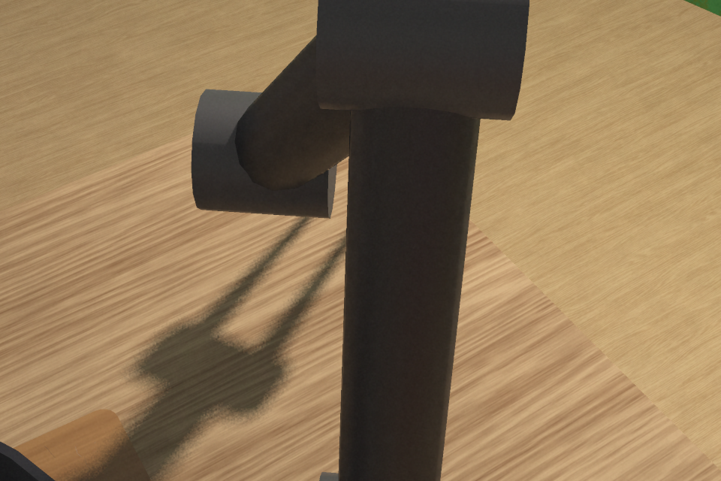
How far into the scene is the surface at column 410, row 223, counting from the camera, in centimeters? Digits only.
46.6

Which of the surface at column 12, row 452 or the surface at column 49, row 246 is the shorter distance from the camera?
surface at column 12, row 452

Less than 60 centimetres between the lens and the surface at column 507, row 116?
yes

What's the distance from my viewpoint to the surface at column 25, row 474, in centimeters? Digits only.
76.3

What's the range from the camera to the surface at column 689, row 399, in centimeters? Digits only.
188.2

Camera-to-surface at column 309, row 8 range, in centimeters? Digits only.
265.4

